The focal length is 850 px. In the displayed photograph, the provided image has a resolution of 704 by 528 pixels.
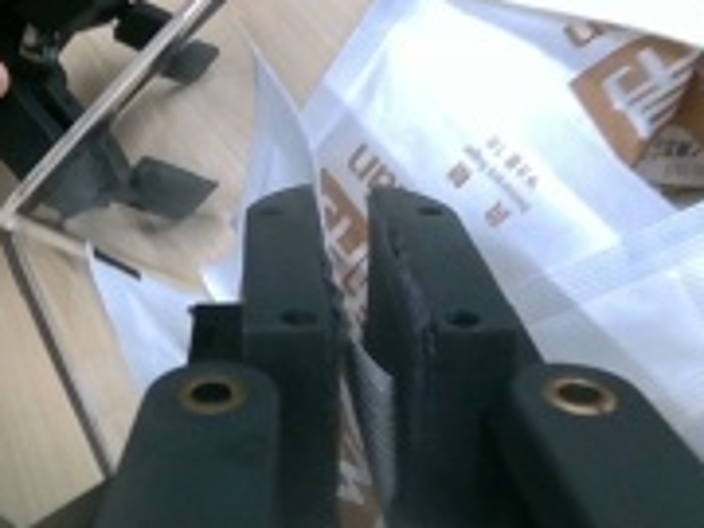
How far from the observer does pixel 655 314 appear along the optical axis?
0.10 metres

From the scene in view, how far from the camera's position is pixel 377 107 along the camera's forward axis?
0.406ft

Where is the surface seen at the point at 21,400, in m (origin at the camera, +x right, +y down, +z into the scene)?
(-0.130, 0.054, 0.328)

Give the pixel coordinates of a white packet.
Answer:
(459, 131)

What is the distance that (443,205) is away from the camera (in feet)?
0.35

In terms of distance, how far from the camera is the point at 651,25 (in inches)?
4.04

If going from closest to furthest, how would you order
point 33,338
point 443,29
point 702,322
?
point 702,322 < point 443,29 < point 33,338

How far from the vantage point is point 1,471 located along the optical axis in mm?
312

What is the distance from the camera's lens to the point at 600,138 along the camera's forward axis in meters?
0.11

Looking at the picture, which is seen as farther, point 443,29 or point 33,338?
point 33,338

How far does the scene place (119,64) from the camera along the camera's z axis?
1.311ft

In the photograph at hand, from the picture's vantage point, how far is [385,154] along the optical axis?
12.1 cm

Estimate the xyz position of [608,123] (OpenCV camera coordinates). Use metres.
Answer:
(0.031, -0.018, 0.108)

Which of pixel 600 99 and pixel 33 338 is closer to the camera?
pixel 600 99

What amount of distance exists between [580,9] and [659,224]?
3.1 centimetres

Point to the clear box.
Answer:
[88, 154]

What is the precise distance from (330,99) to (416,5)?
19 millimetres

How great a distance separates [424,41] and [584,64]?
0.02 meters
